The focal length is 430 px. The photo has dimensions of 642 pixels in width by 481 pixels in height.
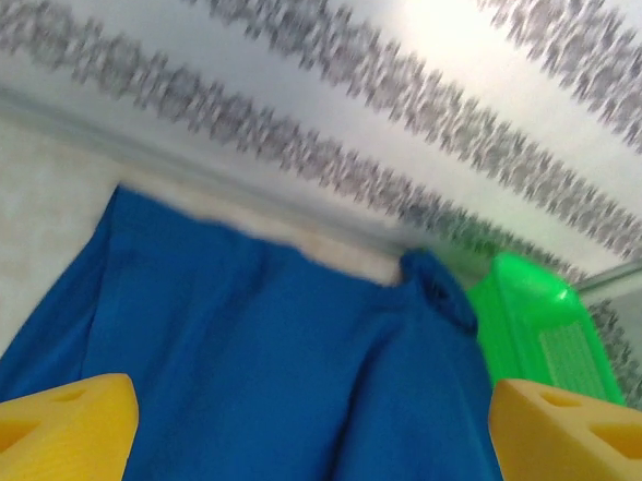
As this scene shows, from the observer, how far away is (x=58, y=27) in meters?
0.370

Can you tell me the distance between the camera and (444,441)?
19.61 inches

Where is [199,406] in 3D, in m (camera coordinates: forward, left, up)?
(0.369, 0.106, -0.144)

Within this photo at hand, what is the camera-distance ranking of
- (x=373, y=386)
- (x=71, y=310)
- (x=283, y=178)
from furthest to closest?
(x=283, y=178) > (x=373, y=386) > (x=71, y=310)

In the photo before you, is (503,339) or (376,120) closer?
(376,120)

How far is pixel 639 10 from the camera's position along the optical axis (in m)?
0.391

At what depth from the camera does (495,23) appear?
1.289ft

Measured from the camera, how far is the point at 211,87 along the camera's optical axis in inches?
17.04

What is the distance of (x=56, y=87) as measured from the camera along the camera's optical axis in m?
0.419

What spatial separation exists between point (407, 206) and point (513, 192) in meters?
0.146

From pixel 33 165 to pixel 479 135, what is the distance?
47.3cm

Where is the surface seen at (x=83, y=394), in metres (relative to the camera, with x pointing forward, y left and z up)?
(0.079, 0.045, -0.029)

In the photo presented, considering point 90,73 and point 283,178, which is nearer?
point 90,73

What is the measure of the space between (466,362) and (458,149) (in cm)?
28.6

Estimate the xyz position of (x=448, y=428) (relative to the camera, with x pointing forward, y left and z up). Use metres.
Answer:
(0.508, -0.150, -0.222)

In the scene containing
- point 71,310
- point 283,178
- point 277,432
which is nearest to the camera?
point 71,310

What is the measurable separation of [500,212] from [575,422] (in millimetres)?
618

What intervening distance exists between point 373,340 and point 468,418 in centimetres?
15.9

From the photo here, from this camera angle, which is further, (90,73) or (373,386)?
(373,386)

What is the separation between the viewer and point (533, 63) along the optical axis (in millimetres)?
431

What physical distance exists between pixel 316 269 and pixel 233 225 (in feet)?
0.370

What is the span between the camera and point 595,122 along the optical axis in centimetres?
50.1

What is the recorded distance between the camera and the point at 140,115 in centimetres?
45.4
